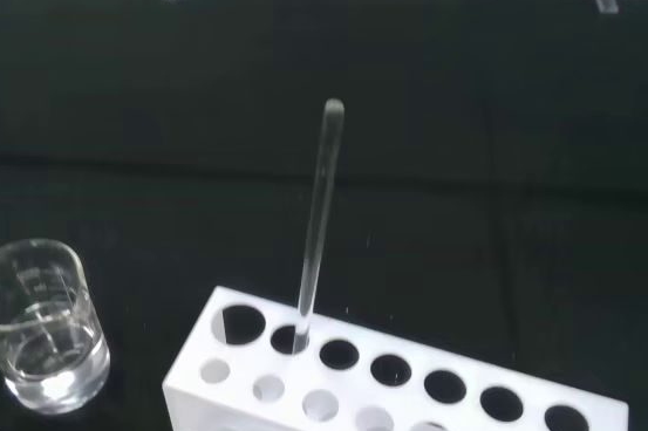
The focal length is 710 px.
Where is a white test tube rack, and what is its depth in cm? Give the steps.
Position in the image: (390, 401)
Edge pixels: (163, 384), (560, 384)
Apparent span = 560 - 163 = 397 px
Real span ≈ 20.4 cm
Distance from the camera = focal length · real span / apparent span = 710 · 20.4 / 397 = 36.5 cm
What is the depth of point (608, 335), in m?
0.498
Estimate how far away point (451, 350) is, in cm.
49.1
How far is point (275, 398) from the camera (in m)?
0.379
